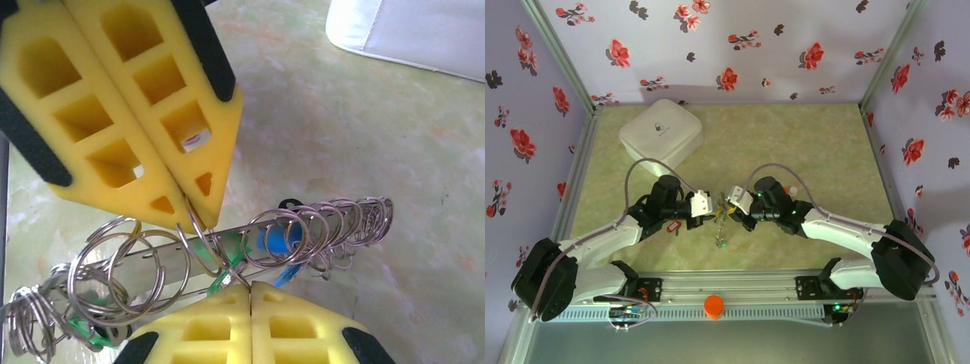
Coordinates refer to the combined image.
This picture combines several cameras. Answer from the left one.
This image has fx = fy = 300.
how far is the blue tag at <274, 238> in front of gripper along the direction its pointing
Use a full sentence.
The forward offset of the blue tag at <274, 238> from the gripper's fingertips along the tool axis is 25 mm.

Please report the up or down distance, in the wrist camera image, between the gripper's pointing line and the blue tag at <274, 238>. Use a full sentence.
In the gripper's frame, the blue tag at <274, 238> sits relative to its pointing line, up or down, at 5 mm up.

How far must I translate sideways so my jaws align with the blue tag at <274, 238>? Use a full sentence.
The lateral shift required before the jaws line up with the blue tag at <274, 238> is 10 mm to the right.

